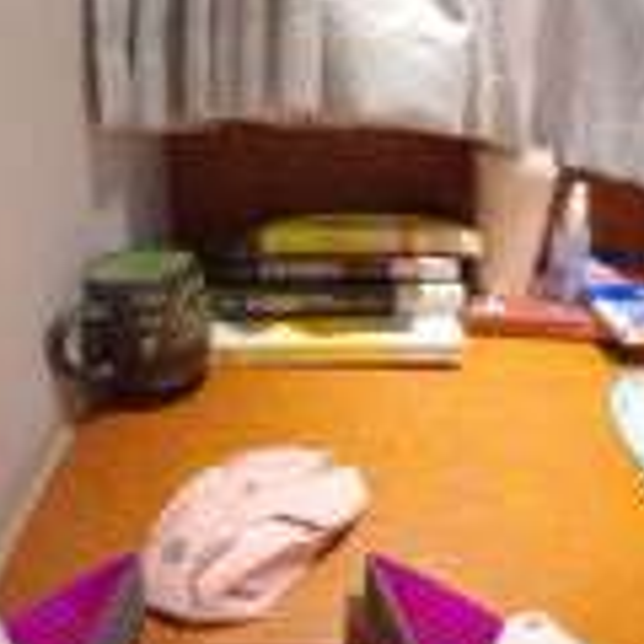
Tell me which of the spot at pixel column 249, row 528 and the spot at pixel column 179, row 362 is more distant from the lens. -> The spot at pixel column 179, row 362
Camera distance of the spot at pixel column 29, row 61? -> 21.2 centimetres
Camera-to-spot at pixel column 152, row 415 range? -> 31.1 centimetres
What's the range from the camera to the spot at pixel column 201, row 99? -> 33.6 centimetres
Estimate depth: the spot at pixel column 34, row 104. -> 22.9 centimetres
